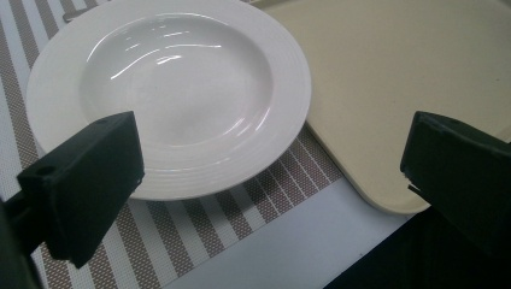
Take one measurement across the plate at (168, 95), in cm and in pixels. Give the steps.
Physical size: about 20.5 cm
Opposite edges: (25, 100), (310, 100)
Size in pixels = 310 - 25 = 285 px
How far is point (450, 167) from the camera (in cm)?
7.1
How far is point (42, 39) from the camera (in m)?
0.254
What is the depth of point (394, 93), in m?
0.259
